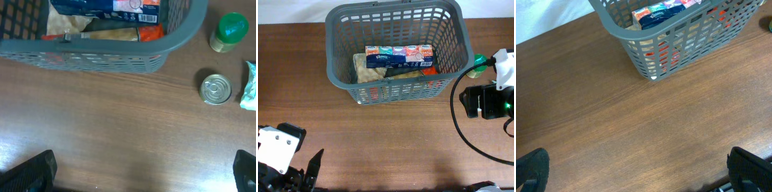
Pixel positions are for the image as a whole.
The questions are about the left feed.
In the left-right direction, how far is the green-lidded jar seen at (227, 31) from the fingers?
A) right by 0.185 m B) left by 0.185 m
A) right by 0.185 m
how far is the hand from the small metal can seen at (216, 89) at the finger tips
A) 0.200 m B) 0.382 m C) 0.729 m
B) 0.382 m
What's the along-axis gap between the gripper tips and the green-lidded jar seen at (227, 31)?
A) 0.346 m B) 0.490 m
A) 0.346 m
